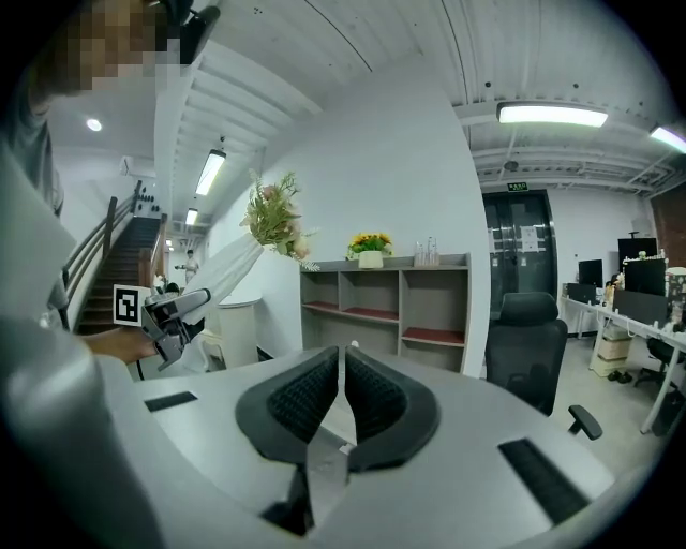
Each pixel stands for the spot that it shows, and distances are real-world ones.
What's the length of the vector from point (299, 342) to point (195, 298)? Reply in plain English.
The distance separating point (299, 342) and point (195, 298) is roughly 105.7 cm.
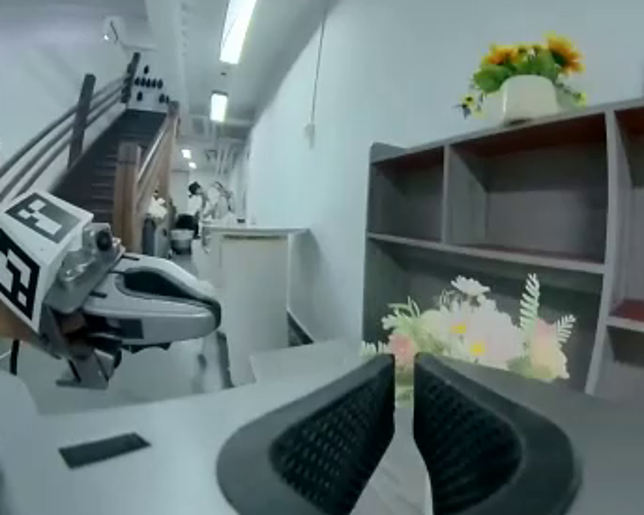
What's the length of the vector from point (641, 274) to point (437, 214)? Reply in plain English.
The distance separating point (641, 274) and point (437, 214) is roughly 45.2 cm.
